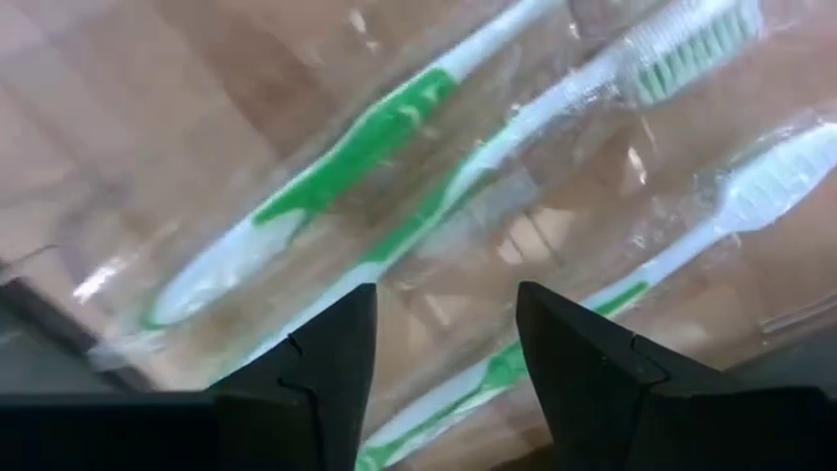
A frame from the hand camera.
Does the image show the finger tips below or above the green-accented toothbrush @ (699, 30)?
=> The finger tips appear below the green-accented toothbrush @ (699, 30) in the image.
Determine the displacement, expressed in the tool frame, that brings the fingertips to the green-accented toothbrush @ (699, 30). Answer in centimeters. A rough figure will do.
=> Move the gripper 6cm right, 7cm up and 1cm forward.
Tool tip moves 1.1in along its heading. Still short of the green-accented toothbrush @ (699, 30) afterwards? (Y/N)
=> N.
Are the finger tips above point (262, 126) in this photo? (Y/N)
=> N.
